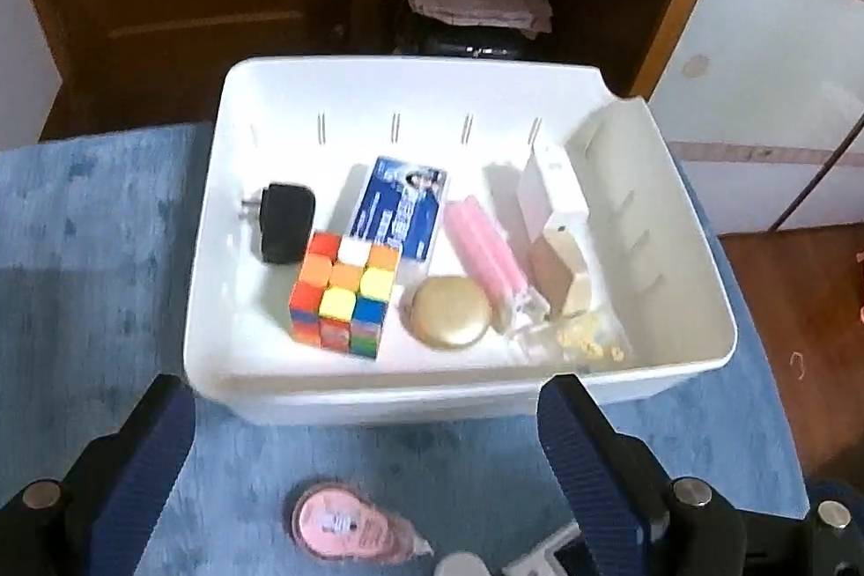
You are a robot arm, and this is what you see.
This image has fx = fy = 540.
is the multicoloured puzzle cube at (342, 292) less than 5 in across -> Yes
Answer up or down. In the frame, which way is the multicoloured puzzle cube at (342, 292) from the white plastic bin at (313, 121)? -> down
